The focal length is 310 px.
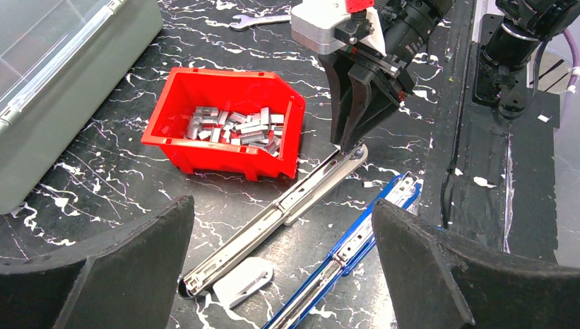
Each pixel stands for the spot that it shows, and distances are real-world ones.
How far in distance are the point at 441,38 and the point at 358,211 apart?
35.3cm

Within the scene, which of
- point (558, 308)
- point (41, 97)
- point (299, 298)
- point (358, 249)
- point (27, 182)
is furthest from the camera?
point (27, 182)

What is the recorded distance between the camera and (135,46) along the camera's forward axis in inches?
19.88

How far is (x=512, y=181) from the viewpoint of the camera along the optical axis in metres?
0.390

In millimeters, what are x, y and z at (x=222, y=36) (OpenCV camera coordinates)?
(-120, -229, 546)

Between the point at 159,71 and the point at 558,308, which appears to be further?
the point at 159,71

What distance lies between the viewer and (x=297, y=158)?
38.6 cm

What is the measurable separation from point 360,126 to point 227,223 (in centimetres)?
19.9

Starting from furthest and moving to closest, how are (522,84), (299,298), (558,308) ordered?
(522,84), (299,298), (558,308)

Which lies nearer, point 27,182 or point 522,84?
point 27,182

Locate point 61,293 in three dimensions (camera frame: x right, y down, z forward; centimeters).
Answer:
(-4.7, 2.7, 6.2)

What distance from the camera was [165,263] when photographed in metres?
0.115

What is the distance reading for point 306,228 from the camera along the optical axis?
1.227 ft

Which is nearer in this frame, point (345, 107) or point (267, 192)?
point (345, 107)

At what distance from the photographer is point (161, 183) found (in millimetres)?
412

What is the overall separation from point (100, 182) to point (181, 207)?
1.171 ft

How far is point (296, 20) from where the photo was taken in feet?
0.771

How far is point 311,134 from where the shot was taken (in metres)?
0.438

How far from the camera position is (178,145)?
34.9 centimetres

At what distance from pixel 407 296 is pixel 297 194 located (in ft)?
0.866

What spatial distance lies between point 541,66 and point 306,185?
0.428 metres

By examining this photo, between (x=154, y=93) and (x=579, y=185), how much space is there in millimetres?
609

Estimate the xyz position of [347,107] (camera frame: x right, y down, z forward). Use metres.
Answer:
(0.060, -0.059, 0.319)
